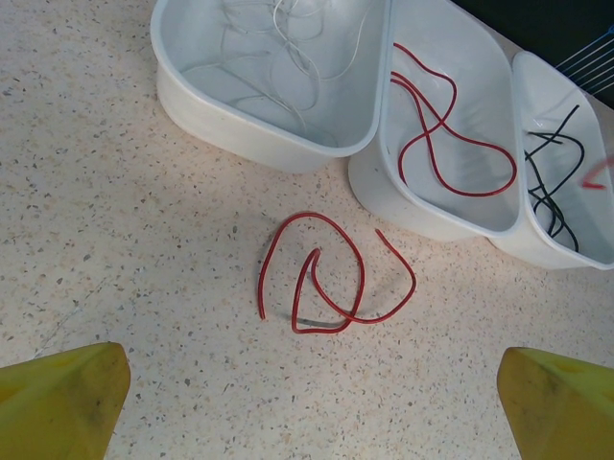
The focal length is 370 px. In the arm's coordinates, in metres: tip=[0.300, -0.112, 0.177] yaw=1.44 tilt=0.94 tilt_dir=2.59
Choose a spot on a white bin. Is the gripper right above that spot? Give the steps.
White bin: pixel (212, 104)
Spot straight below the gripper: (181, 365)
Error right in the image: about -0.014 m, after correcting for the viewing angle (in raw pixels, the point is right of the landing spot)
Error up in the image: about 0.143 m
Image right, in the arm's axes = (cos(yaw), sin(yaw)) = (cos(1.44), sin(1.44)) = (0.130, 0.991)
Image up, in the arm's axes = (-sin(yaw), cos(yaw)) = (-0.991, 0.130)
Move = error right * image right + error up * image up = -0.014 * (0.130, 0.991) + 0.143 * (-0.991, 0.130) = (-0.144, 0.005) m
New position = tip + move = (0.300, -0.112) + (-0.144, 0.005) = (0.156, -0.107) m
Length of the move = sqrt((-0.144)^2 + 0.005^2) = 0.144 m
Lined up (within 0.02 m)? 0.144 >= 0.02, so no
